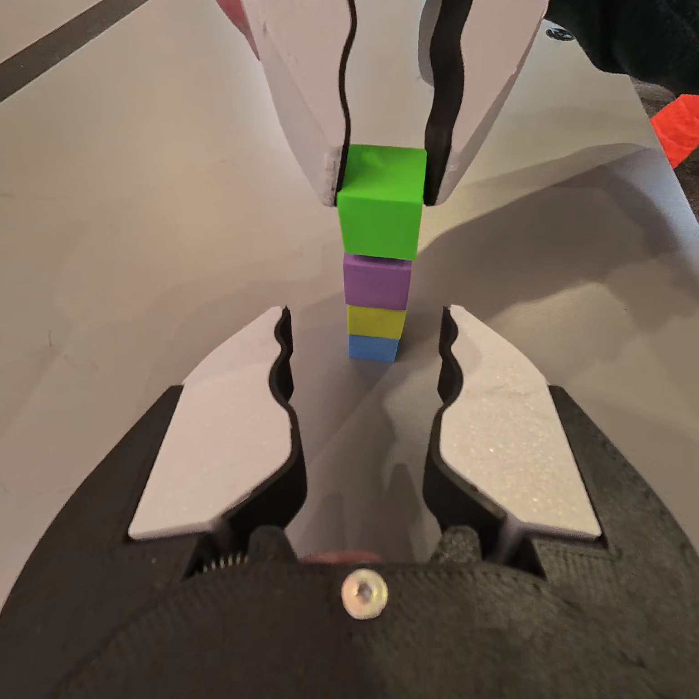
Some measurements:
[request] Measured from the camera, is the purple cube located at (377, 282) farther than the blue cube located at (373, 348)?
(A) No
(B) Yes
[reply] (A) No
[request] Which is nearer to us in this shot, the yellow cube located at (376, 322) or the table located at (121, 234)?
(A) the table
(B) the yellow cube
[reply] (B) the yellow cube
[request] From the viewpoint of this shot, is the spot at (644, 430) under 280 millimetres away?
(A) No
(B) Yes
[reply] (B) Yes
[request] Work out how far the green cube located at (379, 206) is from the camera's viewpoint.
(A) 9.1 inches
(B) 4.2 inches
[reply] (B) 4.2 inches
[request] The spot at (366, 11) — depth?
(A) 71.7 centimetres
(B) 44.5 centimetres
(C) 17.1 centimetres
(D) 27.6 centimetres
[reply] (B) 44.5 centimetres
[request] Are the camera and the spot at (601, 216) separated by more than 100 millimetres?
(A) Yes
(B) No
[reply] (A) Yes
